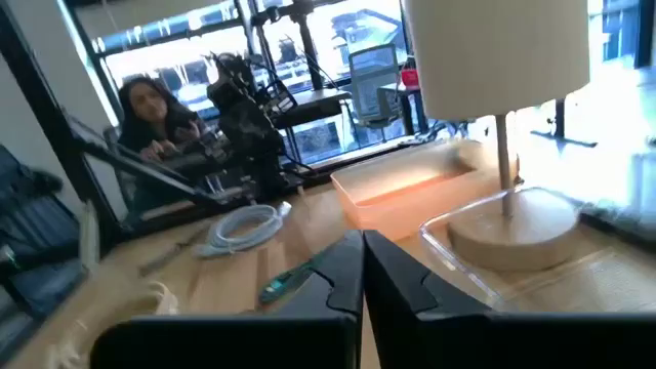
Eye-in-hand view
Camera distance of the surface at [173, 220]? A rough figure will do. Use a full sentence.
Looking through the camera, the surface at [173, 220] is about 74 cm away.
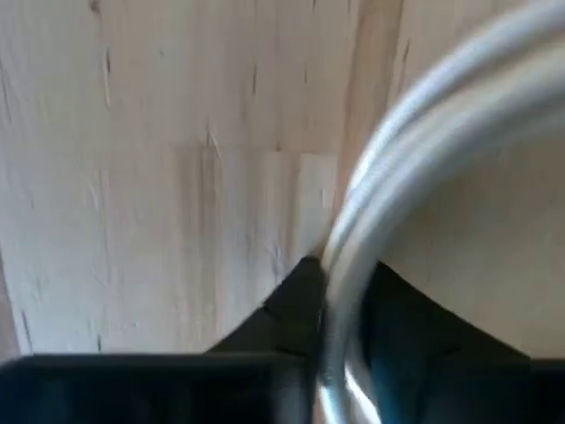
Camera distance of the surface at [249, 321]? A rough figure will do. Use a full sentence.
Looking through the camera, the surface at [249, 321] is about 7 cm away.
